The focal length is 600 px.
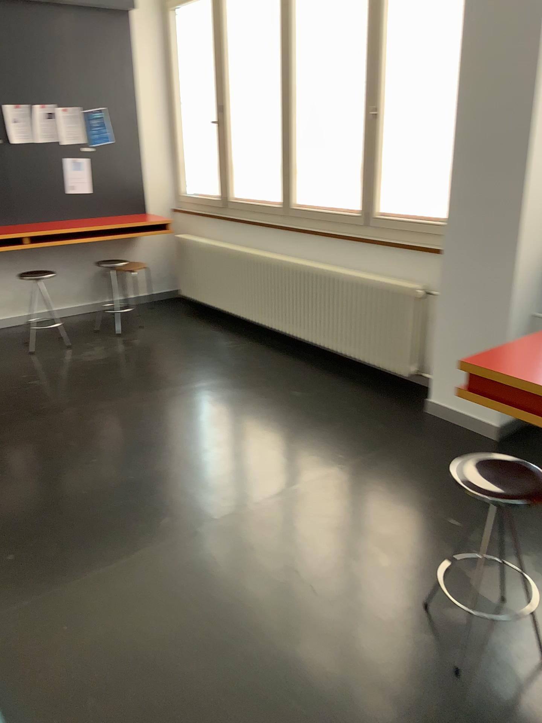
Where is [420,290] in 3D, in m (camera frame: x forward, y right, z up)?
(3.75, 0.94, 0.39)

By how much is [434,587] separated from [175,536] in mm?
1053

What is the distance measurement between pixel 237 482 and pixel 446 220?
1.74 m

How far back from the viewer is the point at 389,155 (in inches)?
154

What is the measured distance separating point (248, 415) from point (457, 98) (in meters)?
2.04

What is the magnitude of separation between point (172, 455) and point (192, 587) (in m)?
1.03

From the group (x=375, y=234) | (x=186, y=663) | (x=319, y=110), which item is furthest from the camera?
(x=319, y=110)

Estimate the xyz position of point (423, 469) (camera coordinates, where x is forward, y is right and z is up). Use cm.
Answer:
(298, 76, -57)

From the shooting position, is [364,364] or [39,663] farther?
[364,364]

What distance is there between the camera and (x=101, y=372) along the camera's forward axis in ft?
14.1

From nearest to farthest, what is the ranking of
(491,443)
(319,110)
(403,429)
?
1. (491,443)
2. (403,429)
3. (319,110)

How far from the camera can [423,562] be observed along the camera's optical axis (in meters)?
2.33

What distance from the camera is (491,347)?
289 centimetres

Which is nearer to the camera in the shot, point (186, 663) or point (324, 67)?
point (186, 663)

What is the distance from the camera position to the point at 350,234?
4273 millimetres

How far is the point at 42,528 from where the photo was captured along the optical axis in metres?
2.56

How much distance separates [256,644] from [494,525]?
3.82 feet

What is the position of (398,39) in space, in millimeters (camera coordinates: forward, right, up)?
(3693, 786, 1925)

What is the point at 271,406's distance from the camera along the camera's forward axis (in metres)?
3.72

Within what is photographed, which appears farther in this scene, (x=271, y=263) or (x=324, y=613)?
(x=271, y=263)

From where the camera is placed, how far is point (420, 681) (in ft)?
5.97

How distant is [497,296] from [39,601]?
2464 millimetres

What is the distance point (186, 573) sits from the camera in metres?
2.29
